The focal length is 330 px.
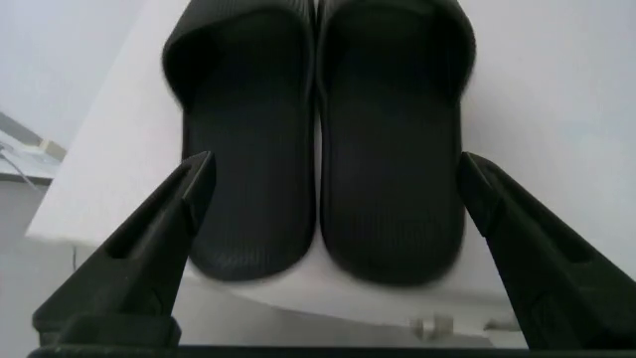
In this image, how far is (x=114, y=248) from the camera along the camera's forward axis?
0.079m

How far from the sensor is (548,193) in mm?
207

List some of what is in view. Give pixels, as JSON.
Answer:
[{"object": "black slippers", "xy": [268, 159]}]

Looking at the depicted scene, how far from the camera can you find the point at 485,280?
0.181 m

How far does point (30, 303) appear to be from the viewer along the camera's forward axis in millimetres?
920
